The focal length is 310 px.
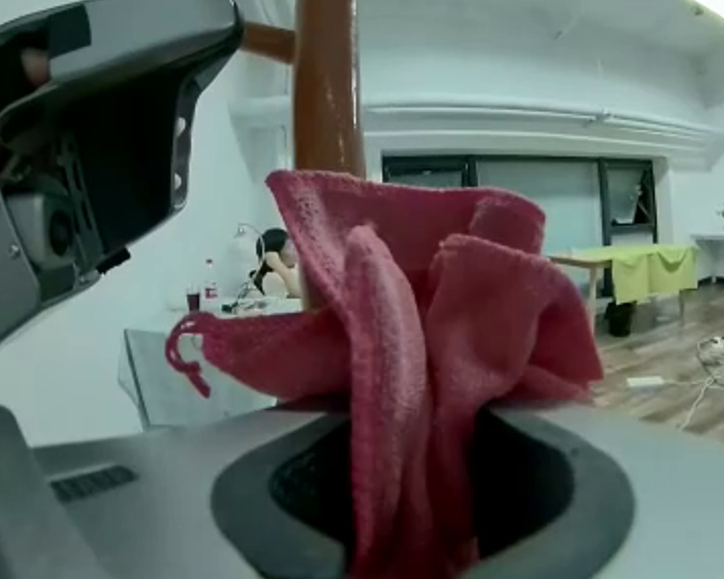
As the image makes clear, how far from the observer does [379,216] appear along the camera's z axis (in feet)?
0.34

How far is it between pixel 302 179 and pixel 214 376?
1.18m

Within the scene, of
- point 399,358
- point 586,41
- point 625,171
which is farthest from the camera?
point 625,171

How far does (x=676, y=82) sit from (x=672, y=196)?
1428 mm

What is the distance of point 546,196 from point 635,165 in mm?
1472

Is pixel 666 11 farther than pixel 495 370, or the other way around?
pixel 666 11

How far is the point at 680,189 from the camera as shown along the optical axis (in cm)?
233.4

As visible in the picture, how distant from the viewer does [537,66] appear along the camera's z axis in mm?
2097

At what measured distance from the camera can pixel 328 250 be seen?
101mm

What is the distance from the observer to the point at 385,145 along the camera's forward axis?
253.9 cm

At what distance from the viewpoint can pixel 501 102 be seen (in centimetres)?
196.1

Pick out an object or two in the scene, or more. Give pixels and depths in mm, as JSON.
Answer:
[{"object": "cloth", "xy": [403, 330], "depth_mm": 87}]

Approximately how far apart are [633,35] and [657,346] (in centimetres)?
328.2

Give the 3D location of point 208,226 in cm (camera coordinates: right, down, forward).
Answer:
(-96.6, -36.3, 183.7)

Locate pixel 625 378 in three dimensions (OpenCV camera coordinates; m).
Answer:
(1.682, 0.675, 1.571)

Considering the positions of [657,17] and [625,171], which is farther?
[625,171]

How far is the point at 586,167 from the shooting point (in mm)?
2722

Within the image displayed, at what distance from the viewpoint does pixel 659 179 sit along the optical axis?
2.48 metres
